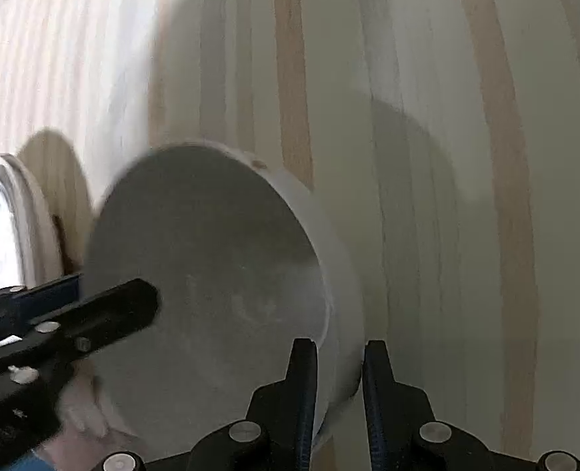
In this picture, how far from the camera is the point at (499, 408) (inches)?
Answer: It's roughly 5.1in from the lens.
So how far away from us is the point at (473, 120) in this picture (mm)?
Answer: It's roughly 132mm from the lens.
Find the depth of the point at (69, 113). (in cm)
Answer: That's 26.0cm.
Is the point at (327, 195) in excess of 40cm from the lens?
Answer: no
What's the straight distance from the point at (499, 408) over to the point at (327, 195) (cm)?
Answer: approx 10.6cm
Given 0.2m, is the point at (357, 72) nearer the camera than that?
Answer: yes
